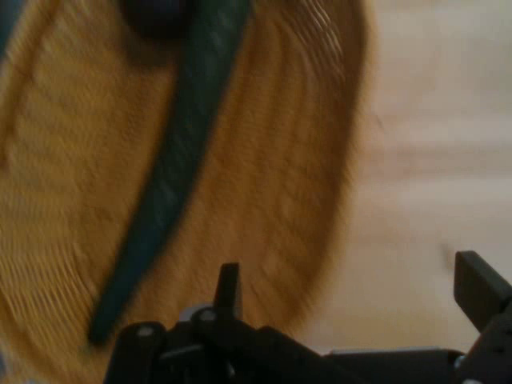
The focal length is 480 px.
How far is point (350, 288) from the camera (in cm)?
35.1
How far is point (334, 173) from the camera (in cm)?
36.5
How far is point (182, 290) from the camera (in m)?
0.362
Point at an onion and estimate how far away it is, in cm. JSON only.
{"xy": [152, 13], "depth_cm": 36.7}
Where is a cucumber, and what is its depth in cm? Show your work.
Location: (188, 152)
Endpoints: (151, 165), (195, 180)
Apparent size = √((195 − 151)² + (180 − 165)²) = 46 px
Physical size ≈ 3.4 cm
Distance from the camera = focal length × physical size / apparent size = 480 × 3.4 / 46 = 35.5 cm
